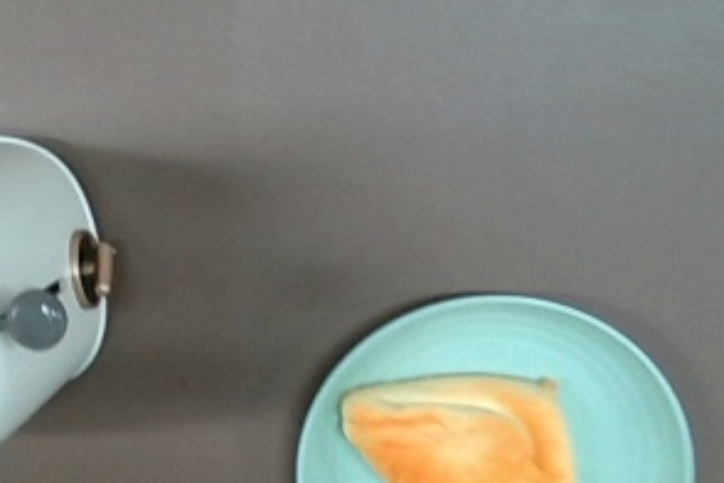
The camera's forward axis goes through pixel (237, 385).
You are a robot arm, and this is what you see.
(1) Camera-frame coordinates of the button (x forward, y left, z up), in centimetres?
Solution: (36.6, 8.0, 2.8)
